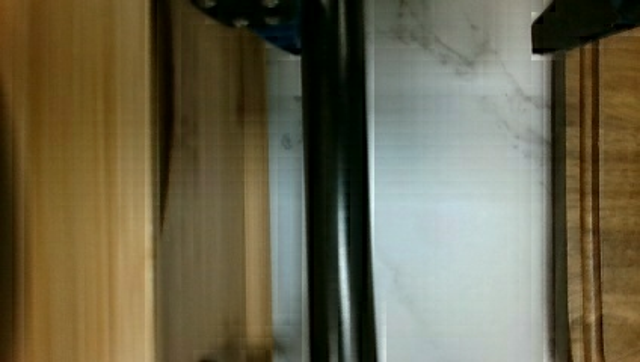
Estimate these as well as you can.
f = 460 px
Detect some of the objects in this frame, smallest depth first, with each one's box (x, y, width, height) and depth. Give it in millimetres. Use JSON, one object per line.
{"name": "light wooden board", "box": [0, 0, 155, 362], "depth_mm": 108}
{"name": "light wooden board", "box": [158, 0, 114, 362], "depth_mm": 169}
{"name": "light wooden board", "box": [566, 30, 74, 332], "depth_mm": 210}

